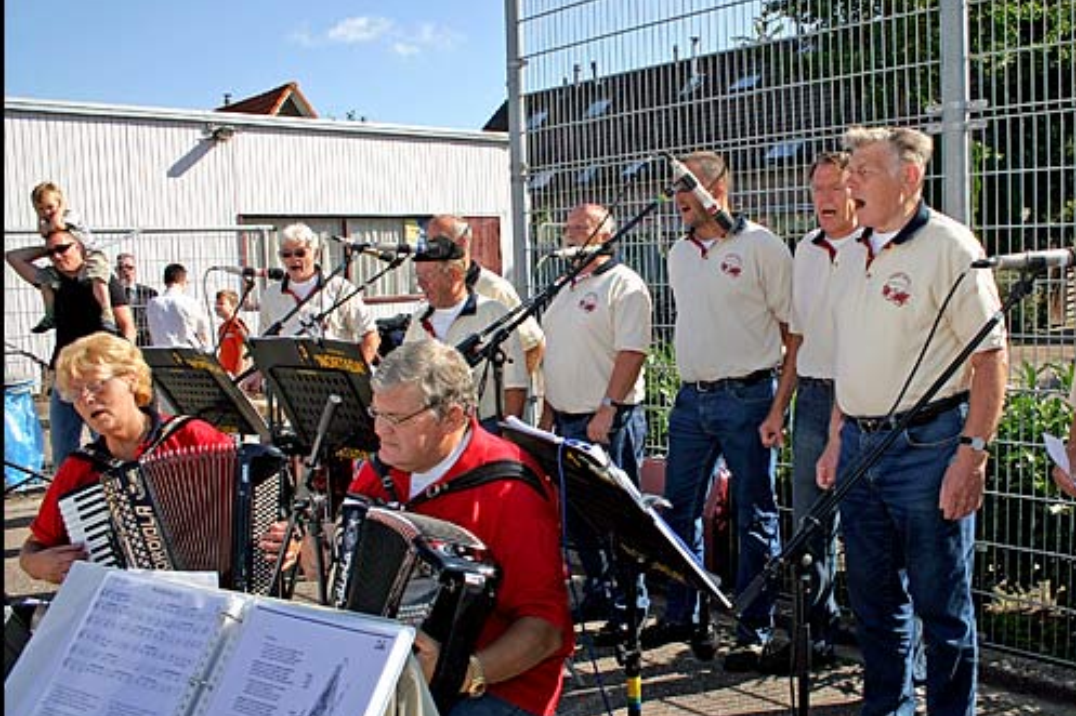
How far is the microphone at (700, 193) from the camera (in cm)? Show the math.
Edges: (663, 155), (734, 230)
Real size across the view ≈ 37.2 cm
Apparent size = √((734 - 663)² + (230 - 155)²) = 103 px
Focal length ≈ 1210 px
Depth = focal length × real size / apparent size = 1210 × 37.2 / 103 = 437.0 cm
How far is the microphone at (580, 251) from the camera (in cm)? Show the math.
Edges: (548, 255), (612, 248)
Real size across the view ≈ 25.5 cm
Apparent size = √((612 - 548)² + (255 - 248)²) = 64 px
Depth = focal length × real size / apparent size = 1210 × 25.5 / 64 = 482.1 cm
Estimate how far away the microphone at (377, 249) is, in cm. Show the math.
Edges: (331, 240), (415, 249)
Real size across the view ≈ 39.4 cm
Apparent size = √((415 - 331)² + (249 - 240)²) = 84 px
Depth = focal length × real size / apparent size = 1210 × 39.4 / 84 = 567.5 cm
